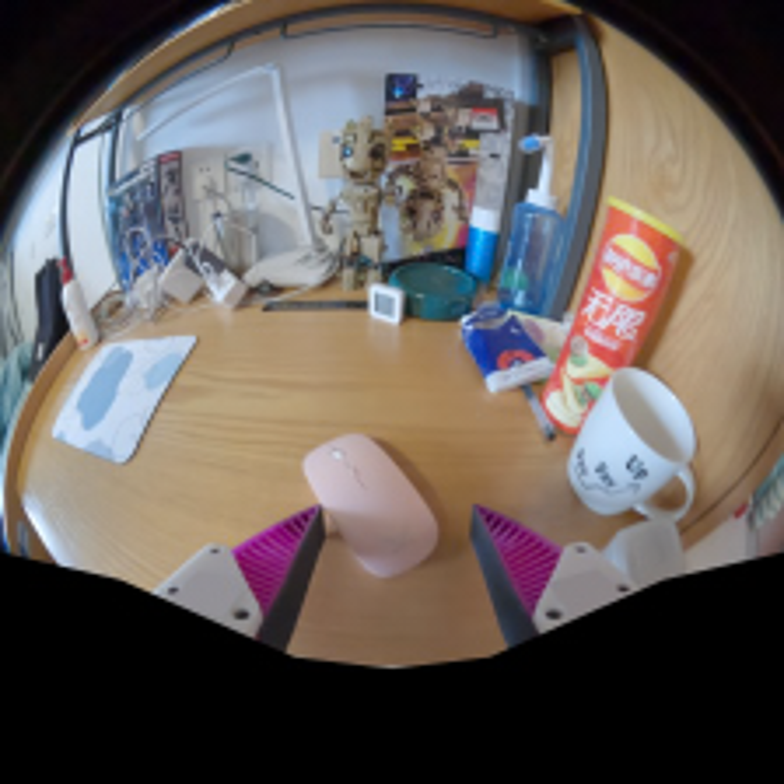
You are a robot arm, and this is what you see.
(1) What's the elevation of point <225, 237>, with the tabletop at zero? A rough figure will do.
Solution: 4 inches
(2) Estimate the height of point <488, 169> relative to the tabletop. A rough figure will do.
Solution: 8 inches
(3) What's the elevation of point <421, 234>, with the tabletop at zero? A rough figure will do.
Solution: 3 inches
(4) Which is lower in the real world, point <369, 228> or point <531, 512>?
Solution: point <531, 512>
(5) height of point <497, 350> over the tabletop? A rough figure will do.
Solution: 1 inch
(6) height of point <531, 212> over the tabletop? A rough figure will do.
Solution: 6 inches
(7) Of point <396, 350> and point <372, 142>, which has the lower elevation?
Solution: point <396, 350>
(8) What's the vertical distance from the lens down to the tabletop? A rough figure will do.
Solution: 8 inches
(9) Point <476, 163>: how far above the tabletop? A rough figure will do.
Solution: 8 inches
